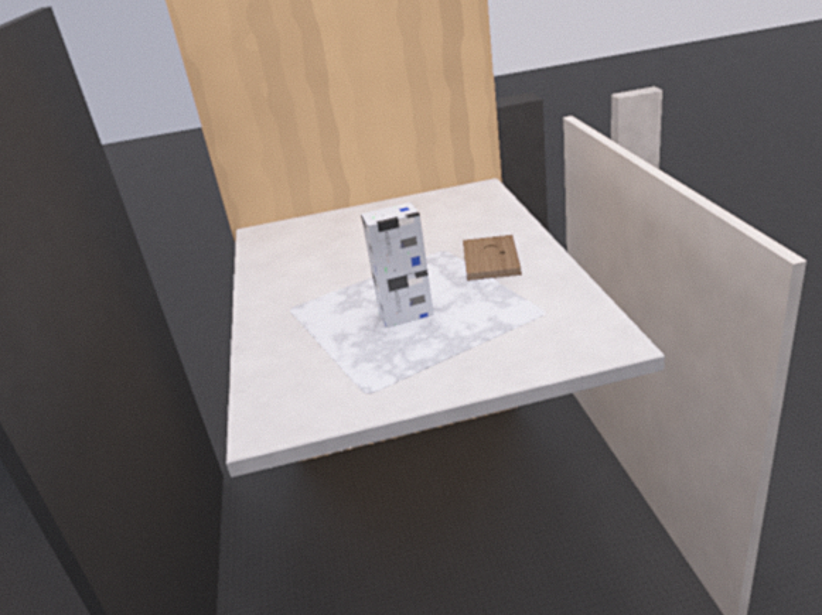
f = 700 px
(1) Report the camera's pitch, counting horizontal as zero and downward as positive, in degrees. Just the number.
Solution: 30
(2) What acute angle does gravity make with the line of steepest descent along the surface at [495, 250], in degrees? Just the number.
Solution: 88
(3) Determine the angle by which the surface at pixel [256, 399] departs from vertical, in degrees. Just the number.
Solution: 90
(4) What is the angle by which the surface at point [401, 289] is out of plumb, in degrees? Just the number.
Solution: 0
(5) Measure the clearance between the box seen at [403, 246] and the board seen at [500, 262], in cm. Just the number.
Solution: 9.4
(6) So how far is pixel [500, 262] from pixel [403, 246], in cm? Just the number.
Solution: 24.3
